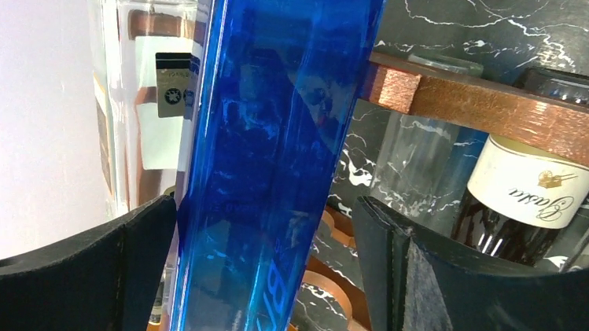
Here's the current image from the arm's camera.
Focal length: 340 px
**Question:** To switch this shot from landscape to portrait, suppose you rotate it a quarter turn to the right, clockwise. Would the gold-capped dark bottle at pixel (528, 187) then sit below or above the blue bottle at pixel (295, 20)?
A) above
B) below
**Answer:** B

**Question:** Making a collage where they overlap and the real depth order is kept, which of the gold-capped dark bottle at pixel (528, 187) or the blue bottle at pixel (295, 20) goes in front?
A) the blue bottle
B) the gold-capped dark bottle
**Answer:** A

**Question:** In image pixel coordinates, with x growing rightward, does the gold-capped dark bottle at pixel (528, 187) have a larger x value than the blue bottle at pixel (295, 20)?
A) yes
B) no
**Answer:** A

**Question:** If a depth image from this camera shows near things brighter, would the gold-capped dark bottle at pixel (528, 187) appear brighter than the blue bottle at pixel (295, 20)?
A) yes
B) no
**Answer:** B

